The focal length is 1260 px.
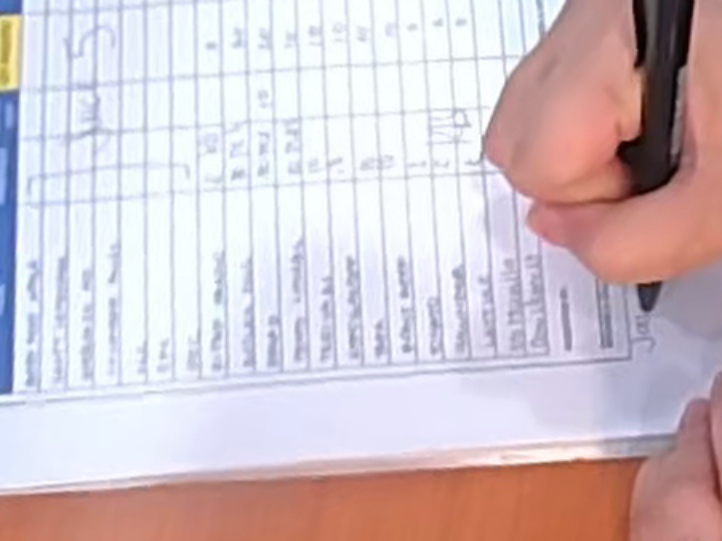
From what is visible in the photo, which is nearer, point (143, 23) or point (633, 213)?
point (633, 213)

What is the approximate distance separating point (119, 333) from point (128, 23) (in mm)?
97

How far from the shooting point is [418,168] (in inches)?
14.77

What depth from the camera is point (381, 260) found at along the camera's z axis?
368mm

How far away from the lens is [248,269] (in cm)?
37.1

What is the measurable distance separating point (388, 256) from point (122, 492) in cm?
10.0

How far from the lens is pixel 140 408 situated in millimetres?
366

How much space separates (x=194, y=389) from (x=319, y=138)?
0.267 ft

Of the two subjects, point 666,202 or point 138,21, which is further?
point 138,21

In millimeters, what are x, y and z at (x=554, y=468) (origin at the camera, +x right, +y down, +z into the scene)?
(56, 57, 356)

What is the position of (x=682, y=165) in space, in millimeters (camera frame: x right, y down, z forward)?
(79, -26, 304)

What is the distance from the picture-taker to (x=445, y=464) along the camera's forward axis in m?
0.36

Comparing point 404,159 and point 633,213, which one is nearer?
point 633,213

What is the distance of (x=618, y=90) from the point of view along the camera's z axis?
295 millimetres

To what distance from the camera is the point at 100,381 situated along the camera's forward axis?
36.9 centimetres

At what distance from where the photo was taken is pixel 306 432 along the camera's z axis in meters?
0.36

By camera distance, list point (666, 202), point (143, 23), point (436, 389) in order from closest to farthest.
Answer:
point (666, 202)
point (436, 389)
point (143, 23)

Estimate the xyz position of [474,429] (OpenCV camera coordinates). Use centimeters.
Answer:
(3.2, 4.5, 35.3)

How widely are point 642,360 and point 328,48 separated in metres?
0.13

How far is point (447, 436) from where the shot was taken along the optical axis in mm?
354

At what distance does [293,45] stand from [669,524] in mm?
183

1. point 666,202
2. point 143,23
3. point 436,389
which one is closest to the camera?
point 666,202

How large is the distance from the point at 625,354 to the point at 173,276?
0.13 m
